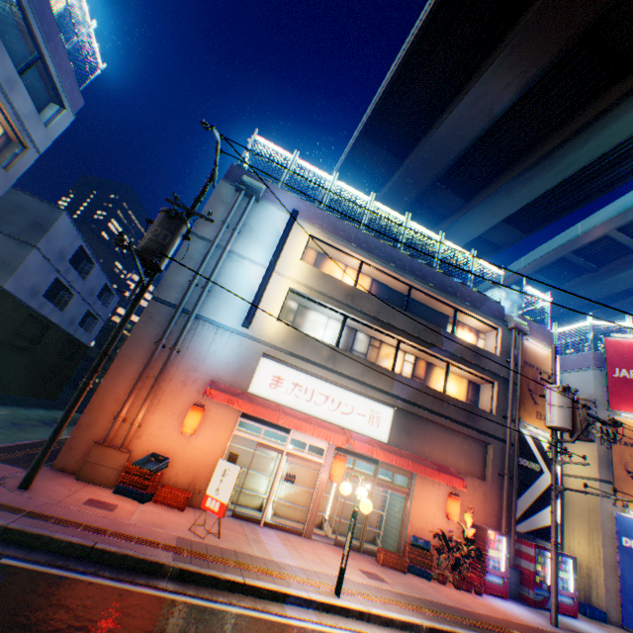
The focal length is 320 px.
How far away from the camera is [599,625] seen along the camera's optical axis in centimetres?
1251

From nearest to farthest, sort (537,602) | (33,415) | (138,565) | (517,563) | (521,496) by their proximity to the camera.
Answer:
(138,565) < (537,602) < (517,563) < (521,496) < (33,415)

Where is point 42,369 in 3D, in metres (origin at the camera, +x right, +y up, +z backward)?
(-22.52, -4.34, -25.97)

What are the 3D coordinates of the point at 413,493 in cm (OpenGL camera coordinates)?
(384, -695, -1246)

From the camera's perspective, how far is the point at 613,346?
18250 mm

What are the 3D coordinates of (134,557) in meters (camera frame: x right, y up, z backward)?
(-3.21, -4.23, -5.56)

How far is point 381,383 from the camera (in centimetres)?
1338

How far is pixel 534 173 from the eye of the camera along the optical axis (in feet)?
72.4

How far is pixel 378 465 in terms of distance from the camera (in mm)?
12422

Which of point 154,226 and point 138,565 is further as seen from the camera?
point 154,226

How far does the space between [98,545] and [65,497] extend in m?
2.57

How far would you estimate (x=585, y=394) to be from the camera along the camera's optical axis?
59.4 feet

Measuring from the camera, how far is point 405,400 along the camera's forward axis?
13539 millimetres

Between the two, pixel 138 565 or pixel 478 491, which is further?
pixel 478 491

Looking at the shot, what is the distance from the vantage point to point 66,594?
4.34 meters

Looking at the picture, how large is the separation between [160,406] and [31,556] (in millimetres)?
5527

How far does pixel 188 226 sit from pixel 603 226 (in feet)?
102

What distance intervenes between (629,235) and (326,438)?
29467mm

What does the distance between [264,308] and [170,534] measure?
25.2 ft

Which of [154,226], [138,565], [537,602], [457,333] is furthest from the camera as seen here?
[457,333]

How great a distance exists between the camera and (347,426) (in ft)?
41.2

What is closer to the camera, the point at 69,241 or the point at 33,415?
the point at 33,415

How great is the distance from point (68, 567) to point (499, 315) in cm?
1879
